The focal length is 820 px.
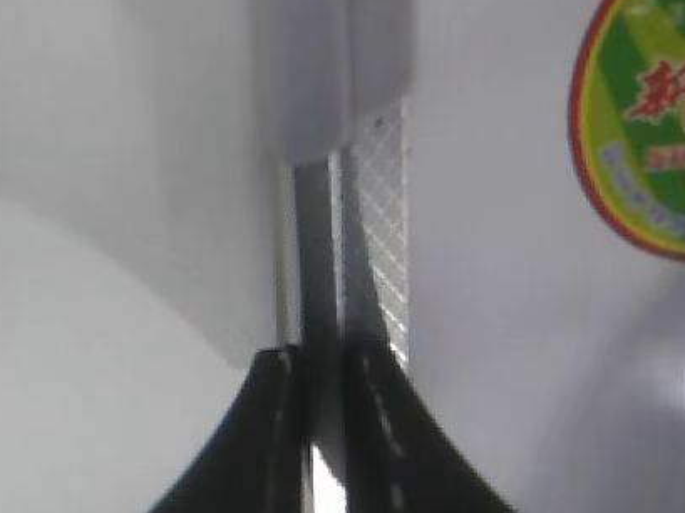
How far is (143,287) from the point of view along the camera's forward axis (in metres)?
0.120

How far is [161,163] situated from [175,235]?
0.011 metres

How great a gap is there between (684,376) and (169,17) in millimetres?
102

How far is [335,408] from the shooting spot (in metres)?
0.132

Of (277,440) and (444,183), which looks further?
(444,183)

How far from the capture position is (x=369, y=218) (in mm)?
119

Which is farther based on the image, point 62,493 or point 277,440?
point 62,493

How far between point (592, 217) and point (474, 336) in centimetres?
2.6

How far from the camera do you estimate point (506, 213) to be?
12.4cm

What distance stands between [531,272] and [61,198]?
0.071 m

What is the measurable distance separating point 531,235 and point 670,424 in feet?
0.155

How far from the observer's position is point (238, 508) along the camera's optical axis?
79 mm

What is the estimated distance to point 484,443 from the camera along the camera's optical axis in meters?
0.142

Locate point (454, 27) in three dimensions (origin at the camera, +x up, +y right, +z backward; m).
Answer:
(0.031, 0.015, -0.109)

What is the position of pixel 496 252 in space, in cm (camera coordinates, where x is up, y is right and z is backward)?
(0.1, 2.3, -12.6)

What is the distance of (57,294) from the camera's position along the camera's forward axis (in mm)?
118

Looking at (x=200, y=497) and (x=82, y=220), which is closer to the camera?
(x=200, y=497)

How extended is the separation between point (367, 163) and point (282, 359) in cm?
2.9

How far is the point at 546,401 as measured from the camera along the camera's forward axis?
0.460ft

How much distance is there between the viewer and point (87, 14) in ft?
0.341

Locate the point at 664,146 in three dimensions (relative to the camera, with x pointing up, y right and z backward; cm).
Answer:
(1.6, 4.7, -12.4)

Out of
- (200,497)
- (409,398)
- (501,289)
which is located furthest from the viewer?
(501,289)

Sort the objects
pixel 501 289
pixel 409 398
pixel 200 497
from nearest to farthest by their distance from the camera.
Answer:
pixel 200 497
pixel 409 398
pixel 501 289
